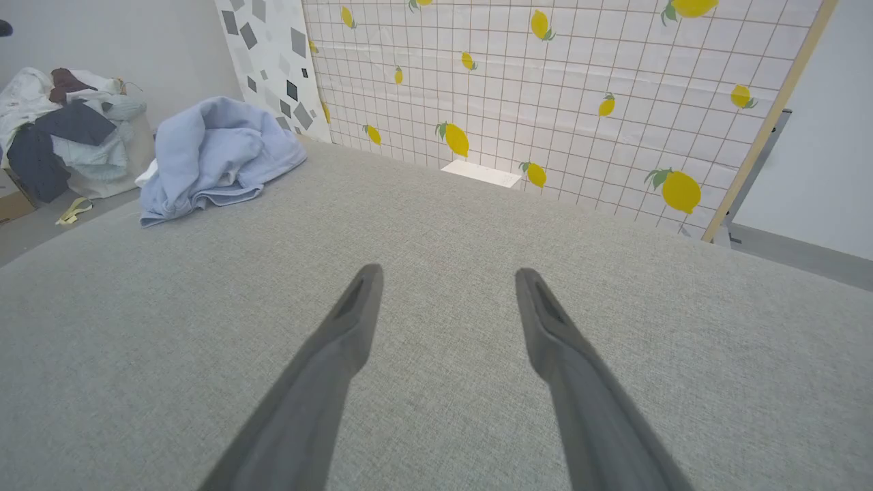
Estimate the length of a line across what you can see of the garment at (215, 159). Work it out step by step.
Physical size ≈ 12.3 cm
Endpoints: (200, 101), (227, 204)
Size in the image = sqrt((227 - 200)^2 + (204 - 101)^2) = 106 px
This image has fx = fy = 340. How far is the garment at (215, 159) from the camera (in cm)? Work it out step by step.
Depth = focal length * physical size / size in the image = 340 * 12.3 / 106 = 39.5 cm
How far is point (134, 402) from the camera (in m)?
0.215
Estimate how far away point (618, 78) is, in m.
0.707
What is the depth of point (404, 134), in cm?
109.8
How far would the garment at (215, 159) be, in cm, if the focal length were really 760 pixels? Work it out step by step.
Depth = focal length * physical size / size in the image = 760 * 12.3 / 106 = 88.2 cm
